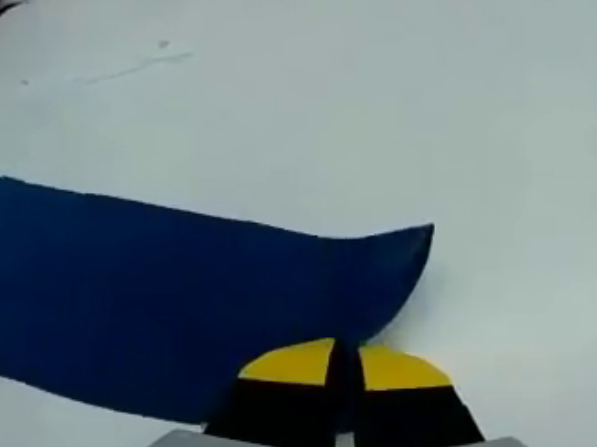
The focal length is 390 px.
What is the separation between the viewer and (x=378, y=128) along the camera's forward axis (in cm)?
22.5

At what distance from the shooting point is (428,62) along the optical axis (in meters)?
0.262

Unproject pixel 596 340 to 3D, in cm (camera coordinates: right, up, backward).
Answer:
(12.7, -5.8, -12.7)

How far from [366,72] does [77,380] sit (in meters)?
0.267

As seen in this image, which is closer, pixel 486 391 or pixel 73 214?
pixel 486 391

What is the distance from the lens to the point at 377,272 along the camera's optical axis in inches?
5.85

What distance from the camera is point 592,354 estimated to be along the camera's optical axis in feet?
0.408

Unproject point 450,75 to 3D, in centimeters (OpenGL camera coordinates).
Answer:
(10.9, 10.6, -24.9)

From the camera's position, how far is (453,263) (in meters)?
0.165

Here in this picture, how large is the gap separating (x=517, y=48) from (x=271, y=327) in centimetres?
29.5

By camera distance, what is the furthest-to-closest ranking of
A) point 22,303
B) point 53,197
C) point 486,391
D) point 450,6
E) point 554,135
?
point 450,6
point 53,197
point 554,135
point 22,303
point 486,391

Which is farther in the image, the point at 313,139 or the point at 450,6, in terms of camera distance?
the point at 450,6

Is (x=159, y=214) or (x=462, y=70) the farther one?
(x=462, y=70)

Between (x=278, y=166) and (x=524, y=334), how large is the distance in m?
0.155

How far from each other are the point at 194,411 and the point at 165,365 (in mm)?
23

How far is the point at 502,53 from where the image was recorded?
26.2 centimetres

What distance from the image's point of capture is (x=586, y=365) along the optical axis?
0.401ft

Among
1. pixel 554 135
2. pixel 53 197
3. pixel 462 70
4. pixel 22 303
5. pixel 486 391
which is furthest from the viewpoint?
pixel 462 70

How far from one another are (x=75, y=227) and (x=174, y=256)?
77mm

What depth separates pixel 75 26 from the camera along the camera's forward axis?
445 mm

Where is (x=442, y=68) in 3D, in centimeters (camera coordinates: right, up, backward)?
(10.7, 11.4, -25.6)

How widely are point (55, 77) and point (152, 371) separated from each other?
360 mm

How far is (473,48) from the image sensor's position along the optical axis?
0.270m
